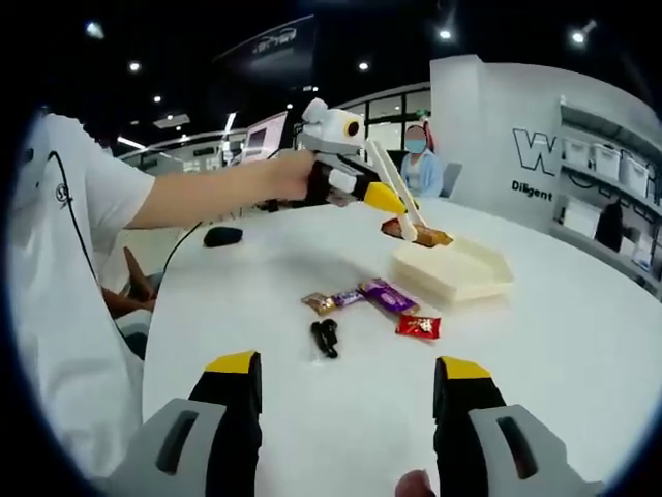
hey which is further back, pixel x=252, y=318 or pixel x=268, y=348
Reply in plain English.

Out of pixel x=252, y=318 and pixel x=268, y=348, the one further from the camera is pixel x=252, y=318.

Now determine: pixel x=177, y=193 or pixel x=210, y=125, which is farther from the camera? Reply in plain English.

When pixel x=177, y=193 and pixel x=210, y=125 are compared by camera distance, the farther is pixel x=210, y=125.

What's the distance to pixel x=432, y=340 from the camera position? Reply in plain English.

The image puts pixel x=432, y=340 at a depth of 19.8 cm.

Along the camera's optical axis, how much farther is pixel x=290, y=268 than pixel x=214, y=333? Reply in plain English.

The extra depth of pixel x=290, y=268 over pixel x=214, y=333 is 14.1 cm.

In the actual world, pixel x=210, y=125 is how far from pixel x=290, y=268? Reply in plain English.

The real-world distance between pixel x=210, y=125 and pixel x=290, y=268 is approximately 581.3 cm.

